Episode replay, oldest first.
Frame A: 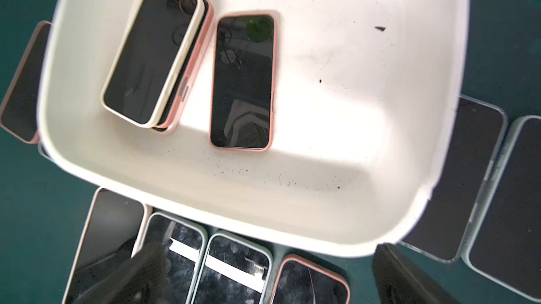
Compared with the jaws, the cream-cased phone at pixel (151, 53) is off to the left.
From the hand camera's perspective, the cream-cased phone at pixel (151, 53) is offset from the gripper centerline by 4.8cm up.
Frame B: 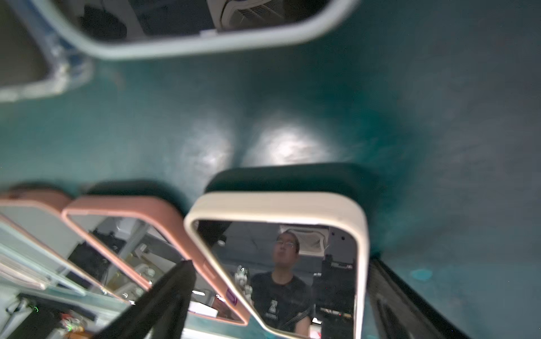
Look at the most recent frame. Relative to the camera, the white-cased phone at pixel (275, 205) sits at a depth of 6.9cm.
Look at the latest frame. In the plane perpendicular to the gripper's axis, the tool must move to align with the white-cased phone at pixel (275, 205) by 0.0cm left and 4.5cm up.
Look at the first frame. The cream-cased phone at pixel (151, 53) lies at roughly 25.2cm from the camera.
